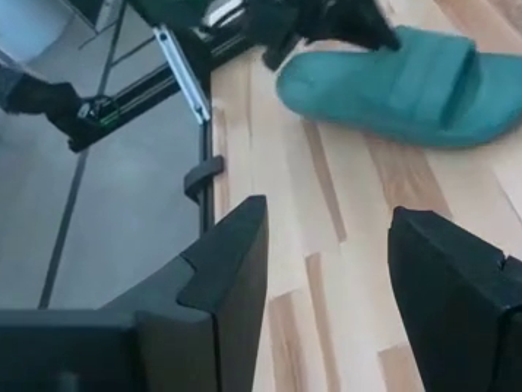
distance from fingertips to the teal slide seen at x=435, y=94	32 cm
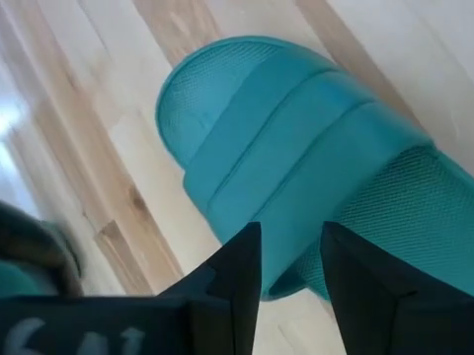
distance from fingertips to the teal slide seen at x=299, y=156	3 cm
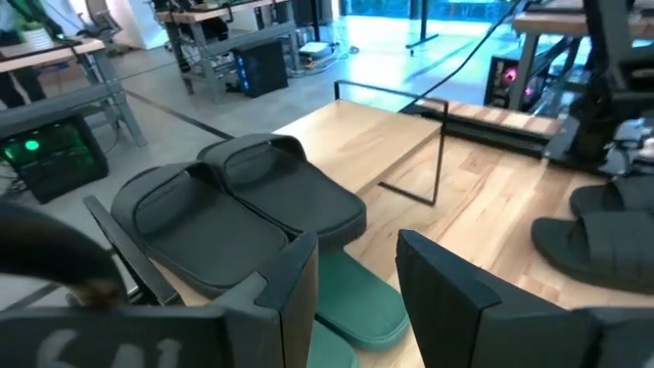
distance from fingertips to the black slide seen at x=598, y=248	42 cm
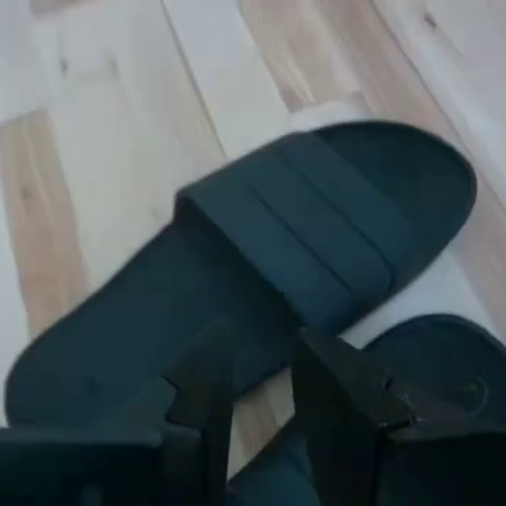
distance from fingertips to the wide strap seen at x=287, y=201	9 cm
